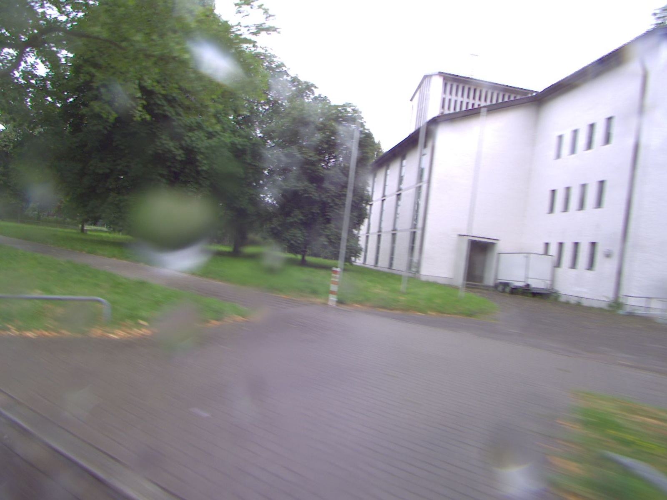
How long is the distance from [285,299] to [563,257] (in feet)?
59.1

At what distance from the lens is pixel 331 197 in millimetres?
22588

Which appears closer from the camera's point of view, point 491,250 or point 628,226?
point 628,226

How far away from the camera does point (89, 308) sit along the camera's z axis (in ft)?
20.7

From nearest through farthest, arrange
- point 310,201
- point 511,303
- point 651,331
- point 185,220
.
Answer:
point 651,331, point 511,303, point 185,220, point 310,201

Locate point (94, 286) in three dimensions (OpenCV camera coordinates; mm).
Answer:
(-4982, 724, 8435)

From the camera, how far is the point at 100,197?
22.2m

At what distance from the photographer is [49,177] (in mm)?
20248

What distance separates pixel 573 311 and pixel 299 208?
47.4ft

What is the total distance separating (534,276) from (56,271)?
71.5 ft

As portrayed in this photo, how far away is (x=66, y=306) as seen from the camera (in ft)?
21.3

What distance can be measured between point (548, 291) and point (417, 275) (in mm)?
7045

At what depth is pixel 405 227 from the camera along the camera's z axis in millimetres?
30041

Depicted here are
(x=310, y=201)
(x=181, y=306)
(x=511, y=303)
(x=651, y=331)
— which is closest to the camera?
(x=181, y=306)

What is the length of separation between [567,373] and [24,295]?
897 cm

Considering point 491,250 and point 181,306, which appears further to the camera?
point 491,250

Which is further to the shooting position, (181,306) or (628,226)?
(628,226)

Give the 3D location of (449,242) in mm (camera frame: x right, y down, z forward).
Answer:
(7061, -421, 25378)

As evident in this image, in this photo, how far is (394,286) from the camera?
1632 cm

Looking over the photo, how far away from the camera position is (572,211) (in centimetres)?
2235

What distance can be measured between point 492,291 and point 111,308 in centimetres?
2157

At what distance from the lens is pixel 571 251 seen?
2209cm

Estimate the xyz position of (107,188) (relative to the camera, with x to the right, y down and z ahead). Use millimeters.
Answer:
(-11518, -2985, 20722)
